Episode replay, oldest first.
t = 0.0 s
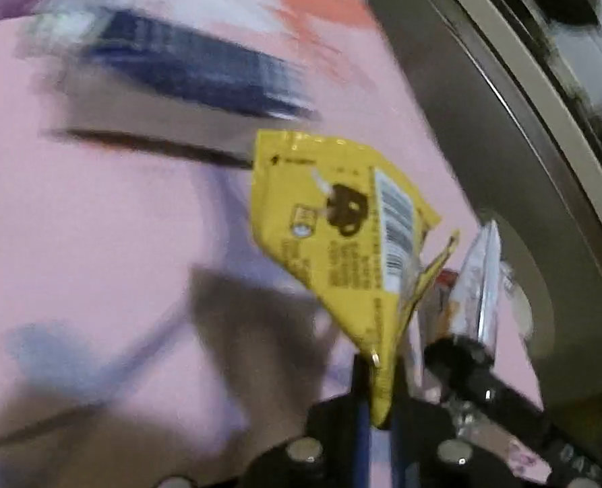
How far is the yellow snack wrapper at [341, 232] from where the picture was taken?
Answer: 115 mm
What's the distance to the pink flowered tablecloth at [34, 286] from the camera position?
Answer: 139 mm
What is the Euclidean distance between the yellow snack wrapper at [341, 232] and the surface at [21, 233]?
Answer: 130 mm
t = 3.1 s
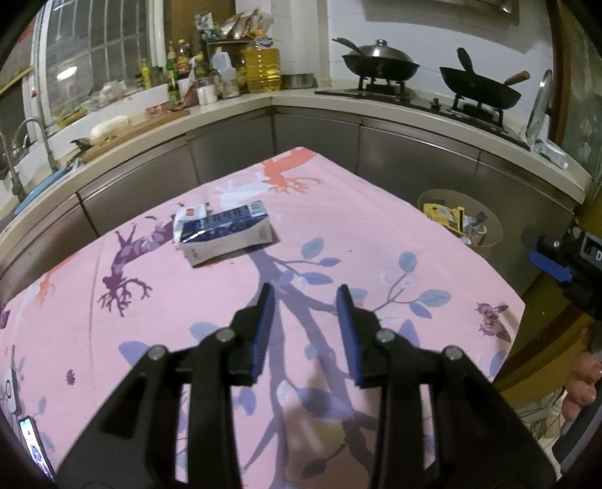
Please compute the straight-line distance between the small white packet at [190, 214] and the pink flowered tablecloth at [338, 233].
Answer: 239 mm
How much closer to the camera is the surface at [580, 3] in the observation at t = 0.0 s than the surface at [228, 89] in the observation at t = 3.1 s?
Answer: 273 mm
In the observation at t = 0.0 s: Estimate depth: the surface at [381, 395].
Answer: 97 mm
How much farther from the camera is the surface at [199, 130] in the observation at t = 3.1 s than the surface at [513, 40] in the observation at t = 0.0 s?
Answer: 99 mm
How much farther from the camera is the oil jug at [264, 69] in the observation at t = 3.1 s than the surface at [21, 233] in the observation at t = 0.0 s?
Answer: 721 mm
